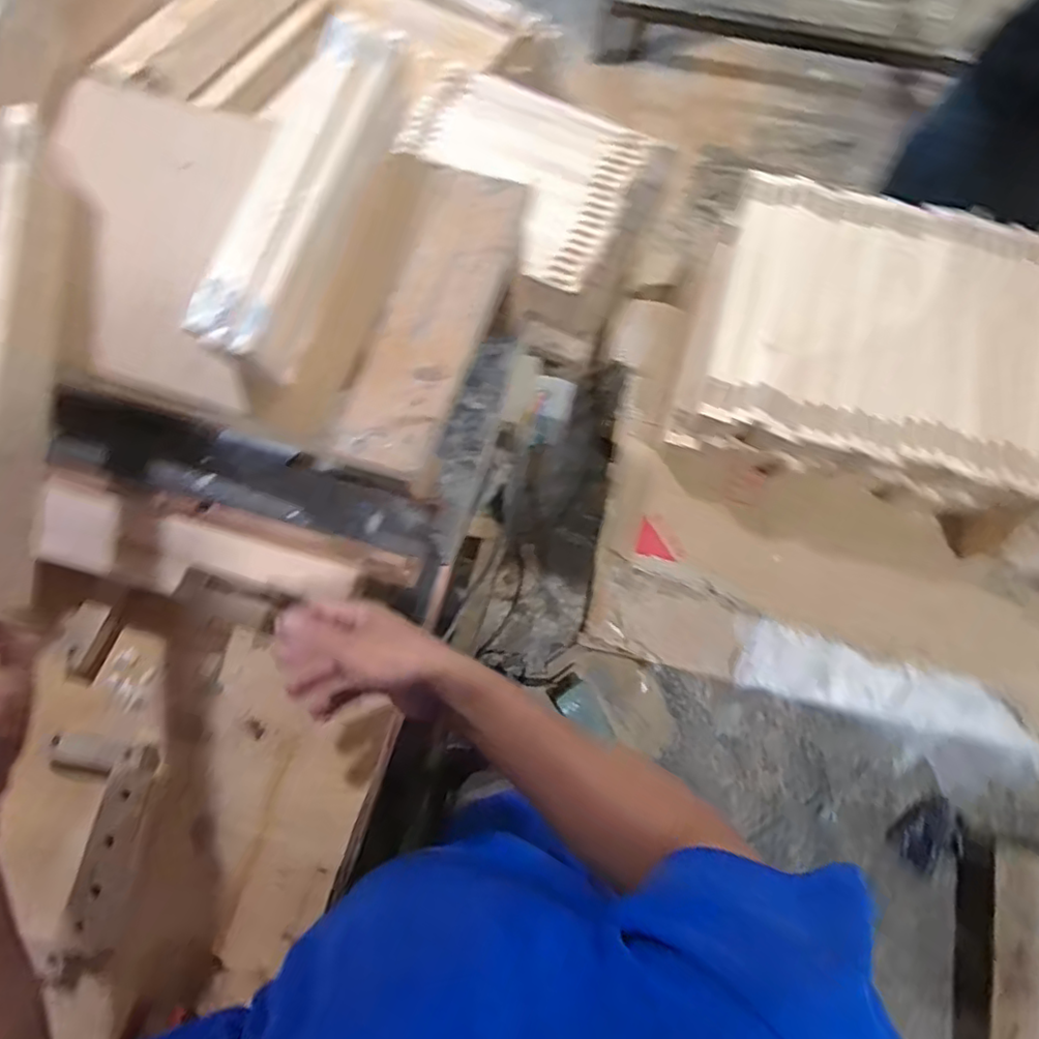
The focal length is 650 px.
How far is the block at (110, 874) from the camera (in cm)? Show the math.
Edge pixels: (139, 766), (79, 958)
True span ≈ 17.3 cm
Span in the image = √((139 − 79)² + (958 − 766)²) = 201 px
Distance from the camera = focal length × true span / span in the image = 650 × 17.3 / 201 = 55.9 cm
